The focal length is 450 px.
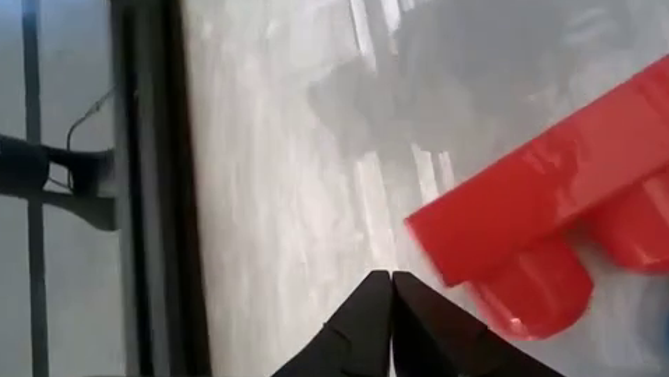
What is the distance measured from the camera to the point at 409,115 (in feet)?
0.465

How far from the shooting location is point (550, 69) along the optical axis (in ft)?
0.425

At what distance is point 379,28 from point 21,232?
169.5cm

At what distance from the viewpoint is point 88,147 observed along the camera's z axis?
1387 millimetres

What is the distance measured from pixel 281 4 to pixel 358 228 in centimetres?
8.7

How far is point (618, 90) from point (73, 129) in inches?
62.96

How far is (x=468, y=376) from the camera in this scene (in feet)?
0.191

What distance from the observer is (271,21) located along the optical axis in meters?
0.167

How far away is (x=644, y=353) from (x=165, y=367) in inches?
5.38

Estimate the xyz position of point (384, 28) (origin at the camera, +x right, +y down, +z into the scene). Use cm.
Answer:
(1.6, -5.2, 15.0)

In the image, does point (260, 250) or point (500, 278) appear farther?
point (260, 250)

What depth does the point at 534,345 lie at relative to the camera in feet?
0.388

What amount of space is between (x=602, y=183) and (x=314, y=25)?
0.106m

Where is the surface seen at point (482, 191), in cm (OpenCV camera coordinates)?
(3.5, 0.1, 10.6)

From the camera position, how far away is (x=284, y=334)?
0.471ft

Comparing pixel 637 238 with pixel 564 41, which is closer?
pixel 637 238

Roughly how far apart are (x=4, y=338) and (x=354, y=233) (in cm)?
174.0

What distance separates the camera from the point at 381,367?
0.201 ft

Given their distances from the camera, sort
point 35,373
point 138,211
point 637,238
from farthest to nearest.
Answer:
point 35,373
point 138,211
point 637,238

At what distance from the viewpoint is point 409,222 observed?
0.361ft

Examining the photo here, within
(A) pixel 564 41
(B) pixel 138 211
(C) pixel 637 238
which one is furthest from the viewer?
(B) pixel 138 211

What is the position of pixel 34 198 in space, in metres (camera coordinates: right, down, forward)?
(-0.754, 0.027, 1.126)

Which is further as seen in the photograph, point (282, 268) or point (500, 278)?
point (282, 268)
